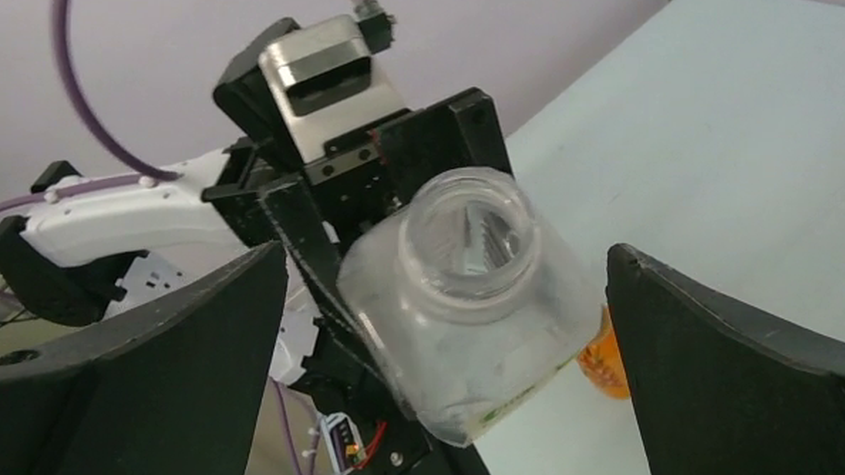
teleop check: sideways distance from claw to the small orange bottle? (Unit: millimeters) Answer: right 135 millimetres
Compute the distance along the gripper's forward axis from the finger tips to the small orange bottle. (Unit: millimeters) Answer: ~111 millimetres
